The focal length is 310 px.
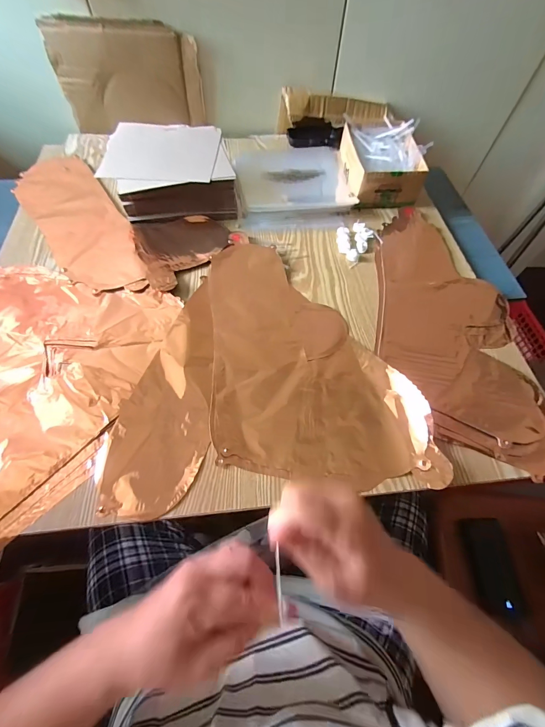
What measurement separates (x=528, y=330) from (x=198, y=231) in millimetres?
889

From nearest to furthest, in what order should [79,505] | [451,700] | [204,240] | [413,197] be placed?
1. [451,700]
2. [79,505]
3. [204,240]
4. [413,197]

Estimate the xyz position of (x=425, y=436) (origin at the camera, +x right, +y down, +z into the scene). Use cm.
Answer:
(18.5, 8.8, 37.8)

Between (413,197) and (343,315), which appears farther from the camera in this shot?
(413,197)

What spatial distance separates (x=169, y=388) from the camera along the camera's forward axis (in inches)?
16.27

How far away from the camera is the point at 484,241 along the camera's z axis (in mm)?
618

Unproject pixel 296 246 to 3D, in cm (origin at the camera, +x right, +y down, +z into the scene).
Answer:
(4.4, -21.2, 56.8)

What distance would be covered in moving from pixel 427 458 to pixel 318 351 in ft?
0.635

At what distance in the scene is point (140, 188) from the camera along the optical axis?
0.529 meters

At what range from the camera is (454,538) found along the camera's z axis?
65.2 centimetres

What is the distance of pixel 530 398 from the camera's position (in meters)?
0.431

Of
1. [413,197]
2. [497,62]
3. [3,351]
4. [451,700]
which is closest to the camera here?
[451,700]

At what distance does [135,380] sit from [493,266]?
66.0 centimetres

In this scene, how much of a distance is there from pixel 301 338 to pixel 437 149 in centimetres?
89.9

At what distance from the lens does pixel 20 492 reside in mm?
350

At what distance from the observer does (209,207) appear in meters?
0.575

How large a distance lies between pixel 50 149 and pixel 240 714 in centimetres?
101.5

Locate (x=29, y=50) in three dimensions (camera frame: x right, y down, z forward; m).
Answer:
(-0.673, -0.864, 0.865)

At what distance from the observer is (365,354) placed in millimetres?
449

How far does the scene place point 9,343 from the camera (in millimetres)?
445

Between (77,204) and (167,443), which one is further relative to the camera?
(77,204)

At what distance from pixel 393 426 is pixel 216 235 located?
1.436ft
